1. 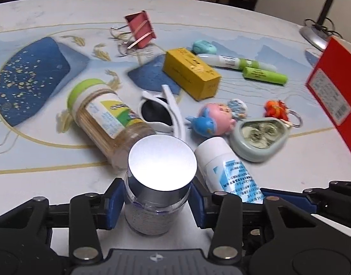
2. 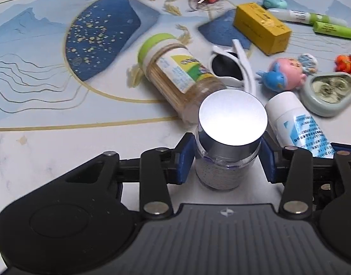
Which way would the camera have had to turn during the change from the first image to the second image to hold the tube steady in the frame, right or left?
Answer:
Right.
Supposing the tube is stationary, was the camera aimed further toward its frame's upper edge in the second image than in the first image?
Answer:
No.
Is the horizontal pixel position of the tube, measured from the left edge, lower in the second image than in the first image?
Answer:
No.
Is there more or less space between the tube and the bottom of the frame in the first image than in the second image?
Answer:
Less.
